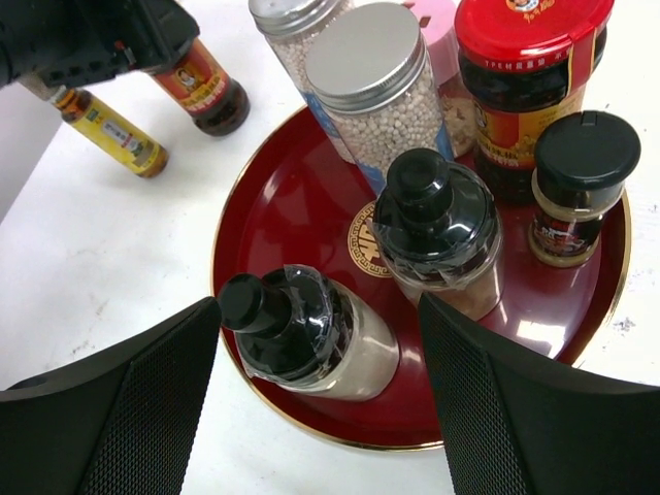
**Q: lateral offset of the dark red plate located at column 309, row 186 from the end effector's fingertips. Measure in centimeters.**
Left 1.4 cm

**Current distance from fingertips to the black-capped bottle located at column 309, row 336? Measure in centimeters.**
About 4.2 cm

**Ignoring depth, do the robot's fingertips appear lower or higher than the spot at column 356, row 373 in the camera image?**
Higher

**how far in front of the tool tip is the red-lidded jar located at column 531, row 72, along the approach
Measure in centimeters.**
About 9.4 cm

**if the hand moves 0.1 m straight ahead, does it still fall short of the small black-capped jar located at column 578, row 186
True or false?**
False

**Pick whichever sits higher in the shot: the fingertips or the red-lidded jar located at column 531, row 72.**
The red-lidded jar located at column 531, row 72

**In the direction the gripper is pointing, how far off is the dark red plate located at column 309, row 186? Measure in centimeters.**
About 20.1 cm

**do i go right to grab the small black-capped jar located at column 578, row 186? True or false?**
True

